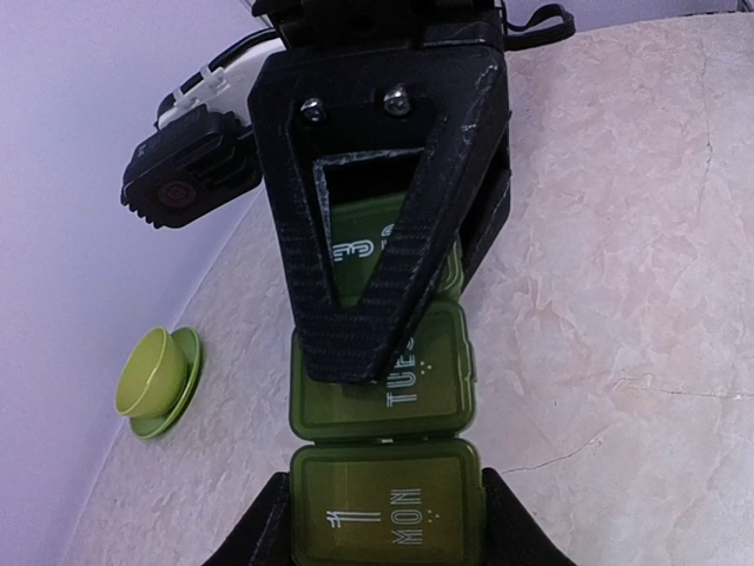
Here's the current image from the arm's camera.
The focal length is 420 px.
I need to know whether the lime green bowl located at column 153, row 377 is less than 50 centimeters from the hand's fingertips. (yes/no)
yes
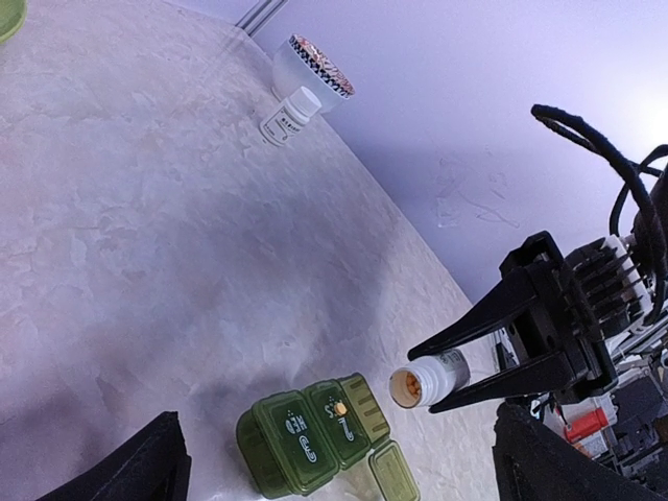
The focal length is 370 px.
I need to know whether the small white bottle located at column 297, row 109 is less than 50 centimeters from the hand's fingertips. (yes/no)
yes
